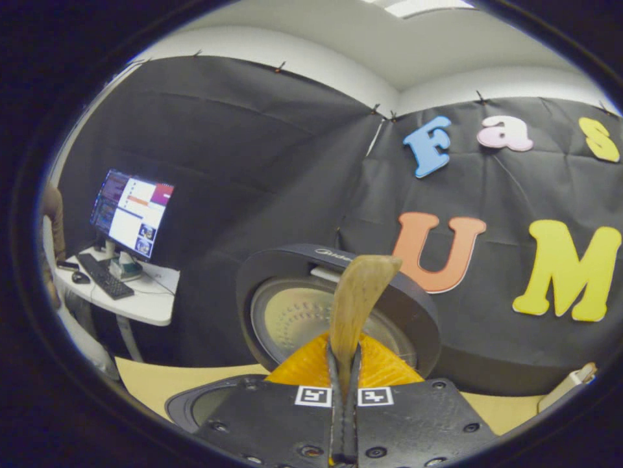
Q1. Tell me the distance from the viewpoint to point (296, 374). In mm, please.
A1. It's about 82 mm away.

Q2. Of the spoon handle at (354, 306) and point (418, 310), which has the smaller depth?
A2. The spoon handle at (354, 306) is in front.

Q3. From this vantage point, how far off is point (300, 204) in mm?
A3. I'd estimate 1046 mm.

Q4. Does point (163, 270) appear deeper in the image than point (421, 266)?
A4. yes

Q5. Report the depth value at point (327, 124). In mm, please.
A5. 1134 mm or so.

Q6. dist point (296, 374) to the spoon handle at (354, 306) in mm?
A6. Looks like 51 mm.

